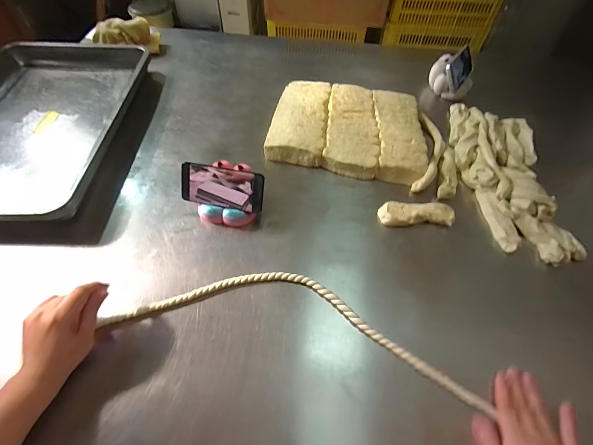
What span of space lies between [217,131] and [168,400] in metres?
0.592

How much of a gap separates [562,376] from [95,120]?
1.693m

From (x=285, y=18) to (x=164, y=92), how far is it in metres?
1.321

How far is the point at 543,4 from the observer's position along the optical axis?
1.786 m

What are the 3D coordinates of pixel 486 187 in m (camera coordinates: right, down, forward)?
(0.399, -0.074, 0.654)

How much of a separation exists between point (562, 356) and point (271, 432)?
1.224 m

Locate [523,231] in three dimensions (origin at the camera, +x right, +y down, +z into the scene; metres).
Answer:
(0.441, 0.018, 0.605)

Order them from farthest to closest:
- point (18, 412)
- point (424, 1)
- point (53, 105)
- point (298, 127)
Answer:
point (424, 1)
point (53, 105)
point (298, 127)
point (18, 412)

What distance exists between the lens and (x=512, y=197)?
627 millimetres

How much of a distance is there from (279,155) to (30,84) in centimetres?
75.4

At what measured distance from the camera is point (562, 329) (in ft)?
3.637

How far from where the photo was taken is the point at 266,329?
0.486 metres

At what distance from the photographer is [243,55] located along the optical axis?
0.989m

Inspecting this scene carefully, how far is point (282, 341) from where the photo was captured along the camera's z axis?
0.478 metres

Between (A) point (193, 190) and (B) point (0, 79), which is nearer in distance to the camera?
(A) point (193, 190)

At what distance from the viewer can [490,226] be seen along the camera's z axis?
61.5cm

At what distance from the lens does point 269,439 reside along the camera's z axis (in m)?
0.407

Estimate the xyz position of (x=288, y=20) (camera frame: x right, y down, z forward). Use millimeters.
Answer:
(-48, -1211, 1865)

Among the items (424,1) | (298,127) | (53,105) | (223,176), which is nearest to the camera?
(223,176)

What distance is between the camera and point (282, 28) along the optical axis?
1.945 m

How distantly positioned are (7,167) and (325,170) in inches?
27.69

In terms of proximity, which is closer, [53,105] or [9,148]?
[9,148]

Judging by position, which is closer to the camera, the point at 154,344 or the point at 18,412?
the point at 18,412
